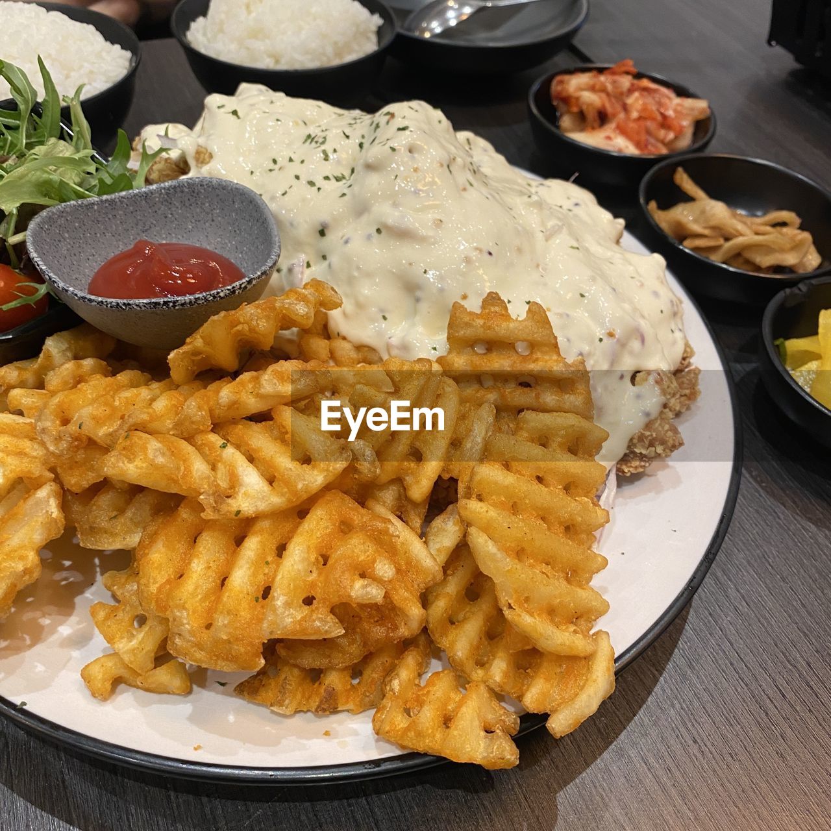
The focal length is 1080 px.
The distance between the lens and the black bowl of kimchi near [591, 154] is 20.0 in.
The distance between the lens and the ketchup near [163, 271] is 13.9 in.
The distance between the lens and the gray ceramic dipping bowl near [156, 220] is 15.2 in.
